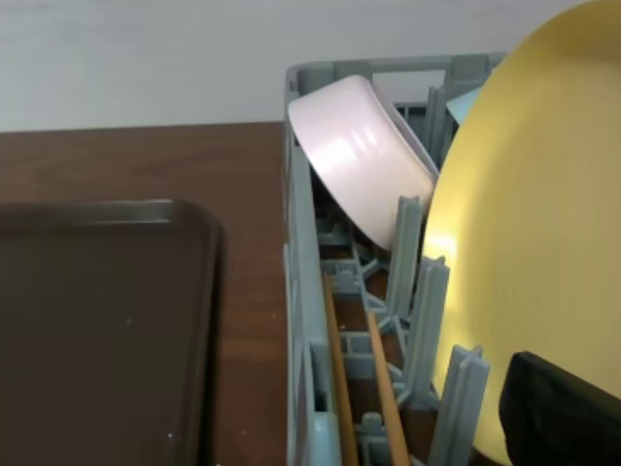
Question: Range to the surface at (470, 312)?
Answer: Roughly 30.5 cm

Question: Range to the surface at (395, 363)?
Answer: Roughly 30.9 cm

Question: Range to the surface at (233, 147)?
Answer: Roughly 54.8 cm

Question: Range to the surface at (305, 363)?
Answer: Roughly 19.5 cm

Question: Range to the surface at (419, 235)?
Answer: Roughly 32.4 cm

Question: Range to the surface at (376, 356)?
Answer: Roughly 30.2 cm

